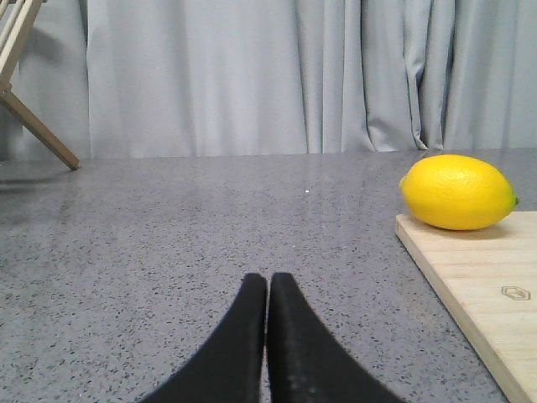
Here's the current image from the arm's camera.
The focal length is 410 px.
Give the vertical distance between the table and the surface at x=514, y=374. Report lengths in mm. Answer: It's 18 mm up.
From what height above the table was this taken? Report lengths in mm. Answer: It's 174 mm up.
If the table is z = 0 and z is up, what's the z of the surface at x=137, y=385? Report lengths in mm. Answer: It's 0 mm up.
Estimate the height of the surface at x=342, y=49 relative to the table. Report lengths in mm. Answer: Its height is 169 mm.
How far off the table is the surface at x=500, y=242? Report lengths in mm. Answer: Its height is 19 mm.
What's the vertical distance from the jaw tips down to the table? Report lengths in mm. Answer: The tips are 106 mm up.
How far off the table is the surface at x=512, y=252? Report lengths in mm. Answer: It's 19 mm up.
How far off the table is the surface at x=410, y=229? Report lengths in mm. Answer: Its height is 19 mm.
